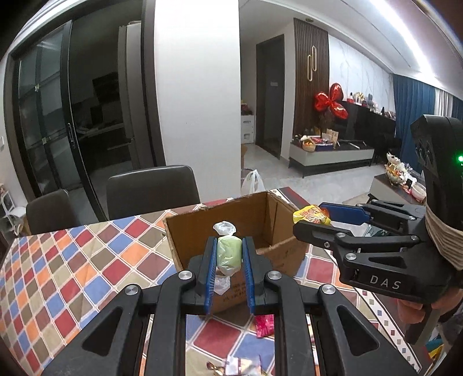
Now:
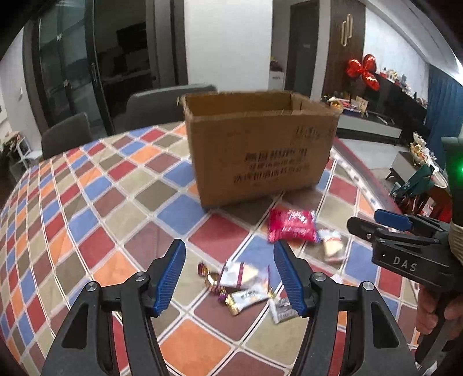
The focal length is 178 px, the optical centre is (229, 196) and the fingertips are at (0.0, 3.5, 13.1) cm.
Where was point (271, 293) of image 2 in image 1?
[264, 373]
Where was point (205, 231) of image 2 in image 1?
[206, 335]
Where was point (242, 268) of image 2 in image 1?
[240, 361]
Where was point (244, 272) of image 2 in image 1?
[242, 364]
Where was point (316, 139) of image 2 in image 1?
[292, 253]
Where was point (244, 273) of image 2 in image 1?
[242, 364]
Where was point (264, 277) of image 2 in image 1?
[257, 364]
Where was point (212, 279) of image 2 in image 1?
[219, 371]
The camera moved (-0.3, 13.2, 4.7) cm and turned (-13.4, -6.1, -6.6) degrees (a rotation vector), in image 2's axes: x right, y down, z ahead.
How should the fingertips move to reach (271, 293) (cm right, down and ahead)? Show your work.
In image 1: (264, 373)
Lens distortion: too large to triangulate
Depth ≈ 18.9 cm
Right of the camera ≈ 5.1 cm
Down from the camera ≈ 11.7 cm
From the fingertips = (right, down, depth) - fingertips = (5.1, 11.7, 18.9) - (0.0, 3.5, 13.1) = (5.1, 8.2, 5.8) cm
Would the fingertips close on that exact spot? no
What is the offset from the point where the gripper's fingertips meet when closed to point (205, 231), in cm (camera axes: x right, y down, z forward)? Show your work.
In image 1: (206, 335)
Lens distortion: too large to triangulate
Depth ≈ 25.9 cm
Right of the camera = (x - centre x) * depth / focal length = (205 - 229) * 25.9 / 178 = -3.5 cm
Down from the camera = (y - centre y) * depth / focal length = (231 - 196) * 25.9 / 178 = 5.1 cm
From the fingertips = (right, down, depth) - fingertips = (-3.5, 5.1, 25.9) - (0.0, 3.5, 13.1) = (-3.5, 1.6, 12.8) cm
Would the fingertips close on that exact spot? no
